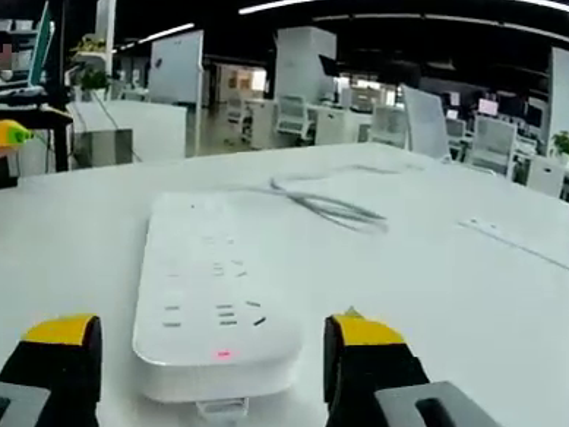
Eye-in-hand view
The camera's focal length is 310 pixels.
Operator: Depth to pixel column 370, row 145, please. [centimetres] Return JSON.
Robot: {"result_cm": 99.4}
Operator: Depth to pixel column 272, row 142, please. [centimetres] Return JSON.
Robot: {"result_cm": 424.4}
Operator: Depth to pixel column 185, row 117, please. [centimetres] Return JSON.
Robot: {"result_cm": 193.3}
